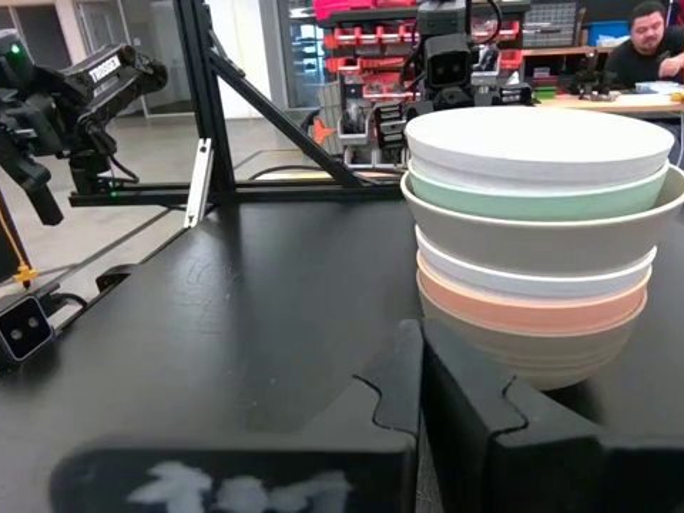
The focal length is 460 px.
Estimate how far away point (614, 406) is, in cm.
31.1
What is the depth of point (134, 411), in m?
0.33
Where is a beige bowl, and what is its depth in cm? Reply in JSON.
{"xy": [549, 248], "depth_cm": 23.3}
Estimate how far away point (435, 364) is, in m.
0.08
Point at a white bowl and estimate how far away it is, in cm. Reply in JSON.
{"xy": [517, 136], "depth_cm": 29.0}
